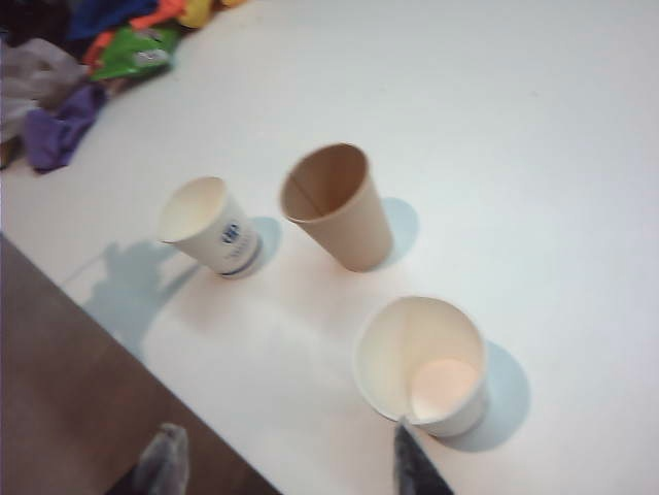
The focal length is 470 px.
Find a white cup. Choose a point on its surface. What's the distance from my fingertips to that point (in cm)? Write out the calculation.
Where the fingertips would meet: pixel (291, 428), depth ~ 9.6 cm
White cup: pixel (213, 241), depth ~ 39.8 cm
Forward = object depth - fingertip depth = 39.8 - 9.6 = 30.2 cm
Right of the fingertips ~ -9.5 cm
Down from the fingertips ~ -4.1 cm
Total distance = sqrt(forward**2 + right**2 + down**2) = sqrt(30.2**2 + (-9.5)**2 + (-4.1)**2) = 31.9 cm
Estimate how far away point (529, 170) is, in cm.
39.4
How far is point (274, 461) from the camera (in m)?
0.343
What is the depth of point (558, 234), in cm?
35.1
